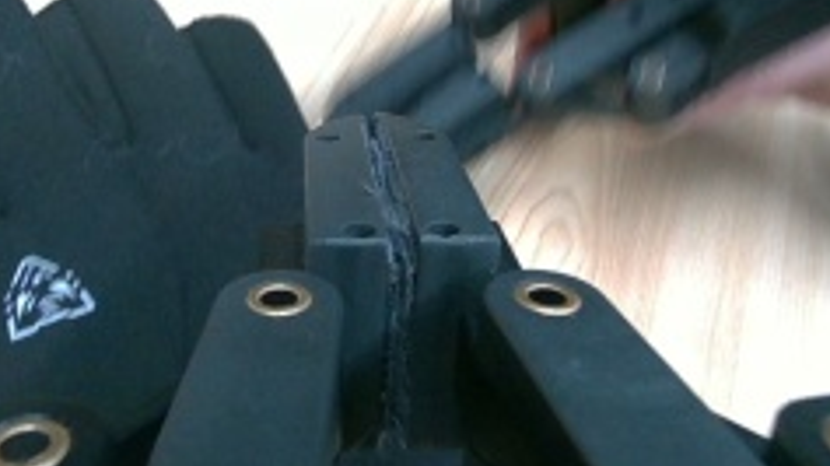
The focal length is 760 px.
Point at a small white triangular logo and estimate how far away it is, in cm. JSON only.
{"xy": [47, 296], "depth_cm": 16.3}
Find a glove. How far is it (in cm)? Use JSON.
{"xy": [54, 155], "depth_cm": 18.1}
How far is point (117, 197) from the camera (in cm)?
18.1
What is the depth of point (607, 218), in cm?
23.1
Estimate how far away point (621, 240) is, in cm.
22.7
